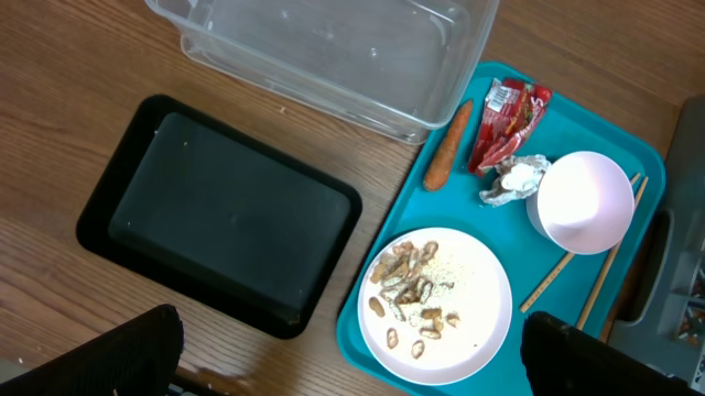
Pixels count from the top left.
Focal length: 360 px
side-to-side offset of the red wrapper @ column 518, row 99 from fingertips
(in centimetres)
right by 20.2
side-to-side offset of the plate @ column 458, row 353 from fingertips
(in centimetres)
right by 12.9
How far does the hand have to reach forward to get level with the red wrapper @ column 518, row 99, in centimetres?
37.6
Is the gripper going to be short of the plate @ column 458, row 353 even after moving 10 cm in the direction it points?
yes
